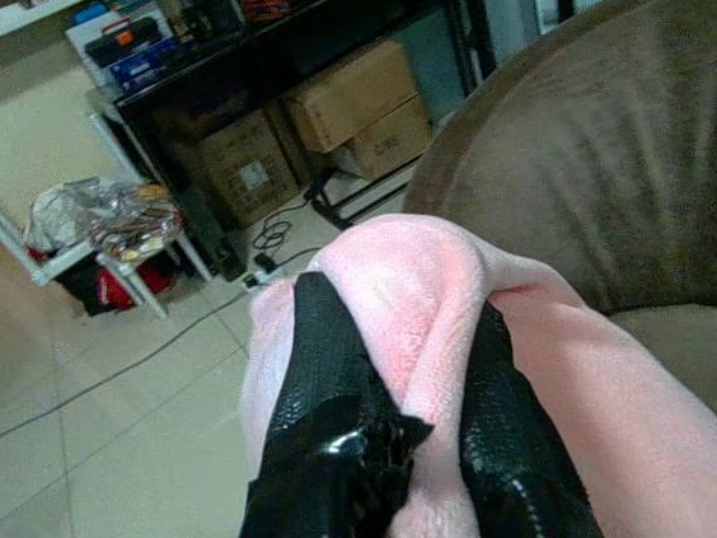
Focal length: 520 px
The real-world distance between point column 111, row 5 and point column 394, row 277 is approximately 199 cm.
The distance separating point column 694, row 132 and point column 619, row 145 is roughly 7 cm.
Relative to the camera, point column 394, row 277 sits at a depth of 7 cm.
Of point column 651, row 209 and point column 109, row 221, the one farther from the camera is point column 109, row 221.
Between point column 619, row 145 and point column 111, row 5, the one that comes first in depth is point column 619, row 145.
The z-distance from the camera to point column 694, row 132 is 52 cm.
